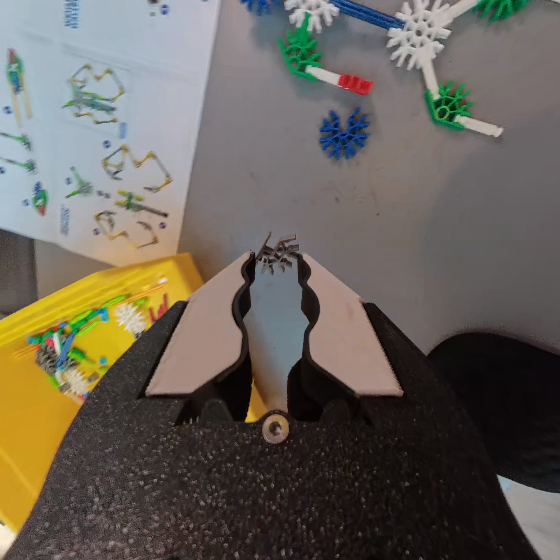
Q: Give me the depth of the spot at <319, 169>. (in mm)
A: Roughly 200 mm.
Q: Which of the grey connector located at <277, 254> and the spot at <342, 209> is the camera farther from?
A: Looks like the spot at <342, 209>.
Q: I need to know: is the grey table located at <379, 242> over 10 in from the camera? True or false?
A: false
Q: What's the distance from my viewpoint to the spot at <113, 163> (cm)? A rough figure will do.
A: It's about 23 cm away.
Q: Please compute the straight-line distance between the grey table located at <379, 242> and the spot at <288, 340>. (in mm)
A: I get 131 mm.
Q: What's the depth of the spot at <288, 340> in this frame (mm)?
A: I'd say 248 mm.
